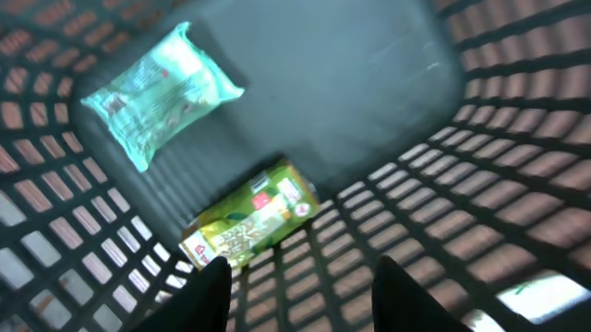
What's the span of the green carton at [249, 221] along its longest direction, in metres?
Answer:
About 0.132 metres.
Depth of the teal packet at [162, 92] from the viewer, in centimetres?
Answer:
About 26.7 centimetres.
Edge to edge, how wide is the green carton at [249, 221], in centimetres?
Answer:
About 6.5 centimetres.
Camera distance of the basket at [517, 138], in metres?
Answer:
About 0.220 metres.
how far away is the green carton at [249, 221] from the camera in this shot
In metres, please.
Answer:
About 0.279 metres.
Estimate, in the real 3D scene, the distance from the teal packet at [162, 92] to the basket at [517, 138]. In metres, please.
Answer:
About 0.290 metres.
